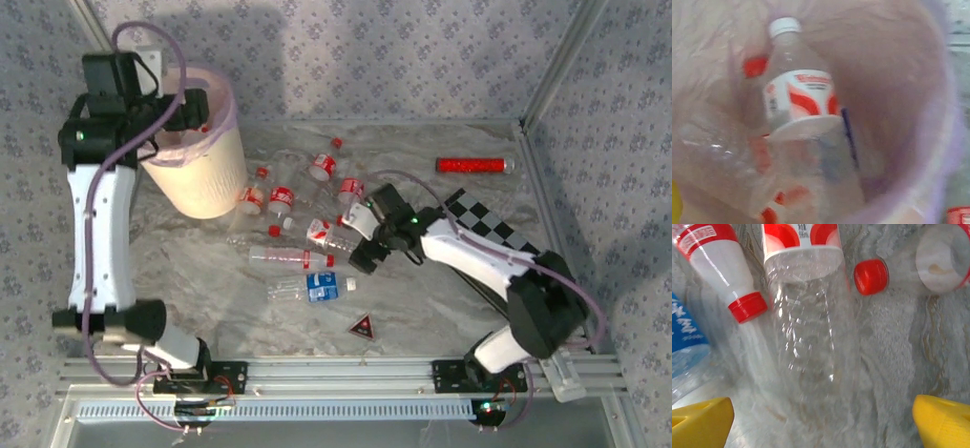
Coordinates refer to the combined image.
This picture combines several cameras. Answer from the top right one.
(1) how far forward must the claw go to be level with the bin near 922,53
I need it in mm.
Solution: Along the gripper's pointing direction, the bin near 922,53 lies ahead of the fingertips by 205 mm.
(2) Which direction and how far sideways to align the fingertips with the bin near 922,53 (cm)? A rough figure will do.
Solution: In the left-right direction, the bin near 922,53 is displaced from the claw by 5 cm right.
